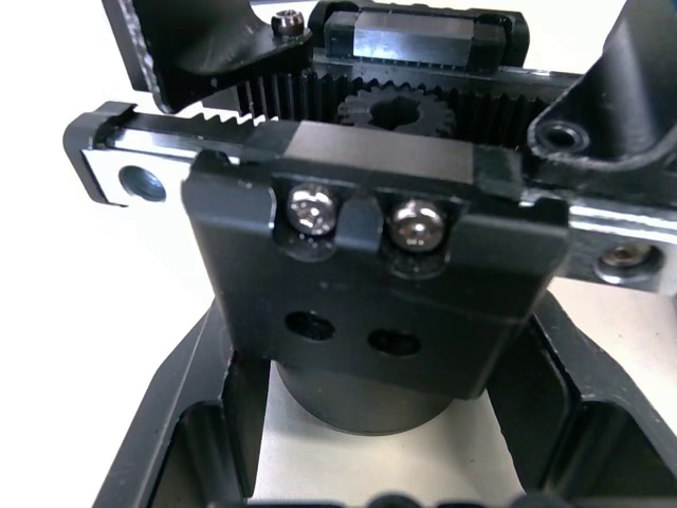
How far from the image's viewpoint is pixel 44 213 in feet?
0.44

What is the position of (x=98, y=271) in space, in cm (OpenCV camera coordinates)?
(-6.9, 0.6, 11.7)

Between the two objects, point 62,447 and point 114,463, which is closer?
point 114,463

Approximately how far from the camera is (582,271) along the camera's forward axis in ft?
0.17

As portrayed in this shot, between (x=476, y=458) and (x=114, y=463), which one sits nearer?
(x=114, y=463)

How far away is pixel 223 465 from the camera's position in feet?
0.20

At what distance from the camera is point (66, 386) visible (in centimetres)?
9.5

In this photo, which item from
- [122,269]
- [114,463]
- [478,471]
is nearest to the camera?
[114,463]

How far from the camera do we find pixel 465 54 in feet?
0.20

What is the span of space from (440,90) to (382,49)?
1.3 cm

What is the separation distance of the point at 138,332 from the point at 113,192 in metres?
0.06

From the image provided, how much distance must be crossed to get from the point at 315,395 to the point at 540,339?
39 millimetres

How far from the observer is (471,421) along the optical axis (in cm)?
8.9

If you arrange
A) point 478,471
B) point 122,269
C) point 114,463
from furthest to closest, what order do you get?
point 122,269
point 478,471
point 114,463

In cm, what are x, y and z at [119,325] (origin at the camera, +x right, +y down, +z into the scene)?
(-5.7, 1.9, 10.5)

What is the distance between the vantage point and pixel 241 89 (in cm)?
6.6

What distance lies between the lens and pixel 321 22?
0.07 m

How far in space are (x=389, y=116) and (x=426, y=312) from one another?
0.03 meters

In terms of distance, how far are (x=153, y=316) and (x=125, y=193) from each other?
0.190ft

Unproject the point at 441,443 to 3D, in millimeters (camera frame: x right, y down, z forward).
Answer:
(21, 40, 86)

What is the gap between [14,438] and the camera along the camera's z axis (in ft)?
0.29

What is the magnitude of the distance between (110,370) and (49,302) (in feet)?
0.10
